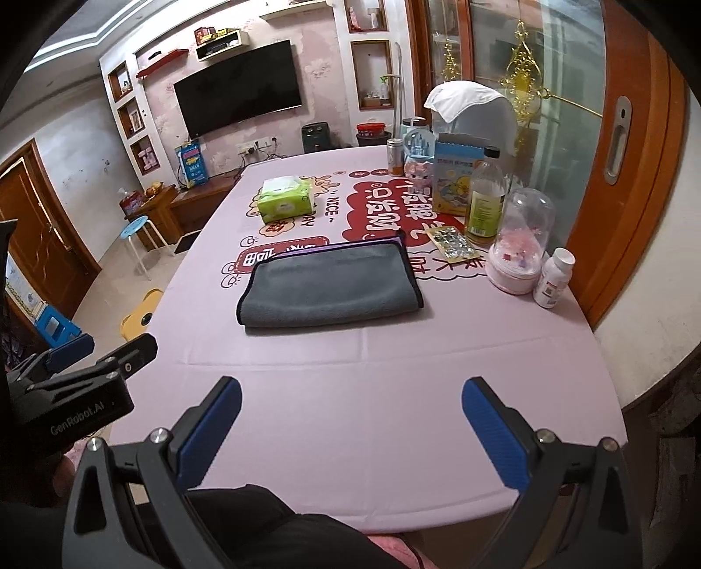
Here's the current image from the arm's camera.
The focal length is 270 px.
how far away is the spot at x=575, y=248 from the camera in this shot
Roughly 15 inches.

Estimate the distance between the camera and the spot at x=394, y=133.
Roughly 72 inches.

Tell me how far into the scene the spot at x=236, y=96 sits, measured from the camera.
Roughly 63 inches.

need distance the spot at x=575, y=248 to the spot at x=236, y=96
Roughly 97 inches.

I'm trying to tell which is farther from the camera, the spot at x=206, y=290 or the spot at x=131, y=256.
The spot at x=131, y=256.

